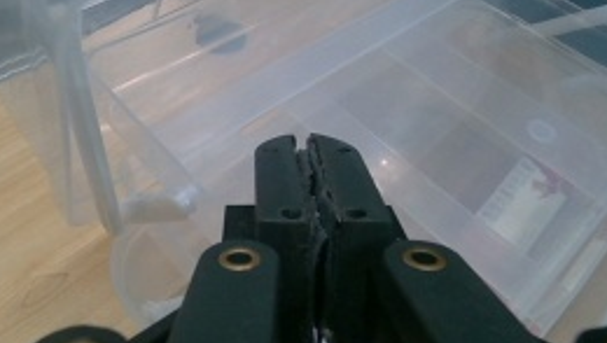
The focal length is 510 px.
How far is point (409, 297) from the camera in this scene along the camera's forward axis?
0.066 m

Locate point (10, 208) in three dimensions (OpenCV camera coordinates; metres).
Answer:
(-0.200, 0.026, 0.328)

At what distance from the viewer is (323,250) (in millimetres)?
87

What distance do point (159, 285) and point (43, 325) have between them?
72mm

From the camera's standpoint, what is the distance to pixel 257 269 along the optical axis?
2.80 inches

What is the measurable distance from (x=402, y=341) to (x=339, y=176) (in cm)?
3.4

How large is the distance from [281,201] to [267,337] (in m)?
0.032

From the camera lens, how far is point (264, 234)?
8.2cm

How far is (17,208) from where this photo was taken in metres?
0.329

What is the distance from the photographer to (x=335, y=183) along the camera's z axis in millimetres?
91

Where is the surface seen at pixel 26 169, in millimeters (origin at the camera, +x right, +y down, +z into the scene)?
(-201, -1, 349)

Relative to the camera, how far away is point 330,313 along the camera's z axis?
85mm

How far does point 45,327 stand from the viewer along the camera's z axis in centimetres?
28.9

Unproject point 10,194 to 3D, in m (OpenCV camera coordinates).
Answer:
(-0.204, 0.017, 0.334)

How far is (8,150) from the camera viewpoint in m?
0.355
